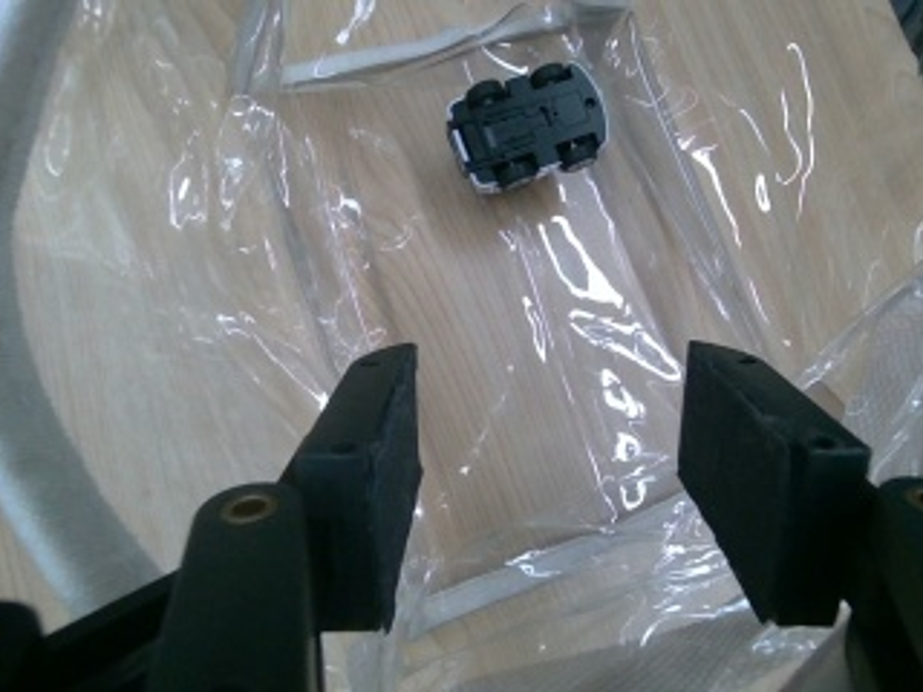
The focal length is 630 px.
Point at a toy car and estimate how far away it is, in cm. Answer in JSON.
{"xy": [529, 125], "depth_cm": 25.1}
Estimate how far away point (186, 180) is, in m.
0.266
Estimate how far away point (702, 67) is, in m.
0.322
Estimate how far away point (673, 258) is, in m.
0.297
